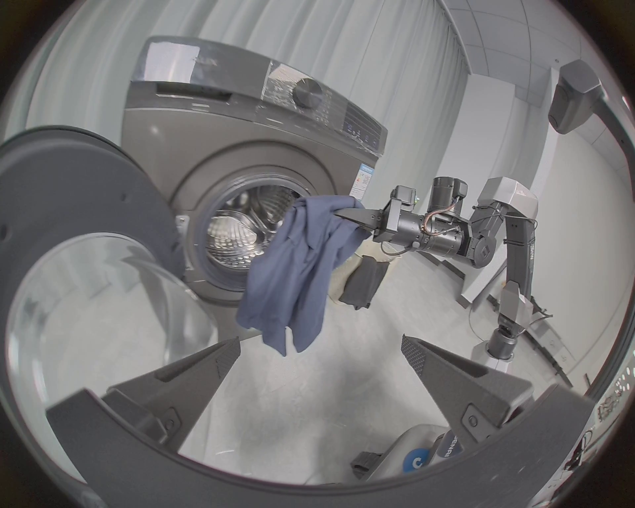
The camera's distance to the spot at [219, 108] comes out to 19.5 centimeters.
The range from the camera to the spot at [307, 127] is 29.7 centimeters.
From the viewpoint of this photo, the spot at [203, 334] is 22.5 centimeters away.
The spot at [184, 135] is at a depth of 19.2 centimeters.
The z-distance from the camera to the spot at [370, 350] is 76.5 centimeters.
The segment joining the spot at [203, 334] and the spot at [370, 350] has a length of 78.4 centimeters.
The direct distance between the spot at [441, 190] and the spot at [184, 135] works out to 40.6 centimeters.
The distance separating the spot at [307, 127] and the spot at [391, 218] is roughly 24.6 centimeters.
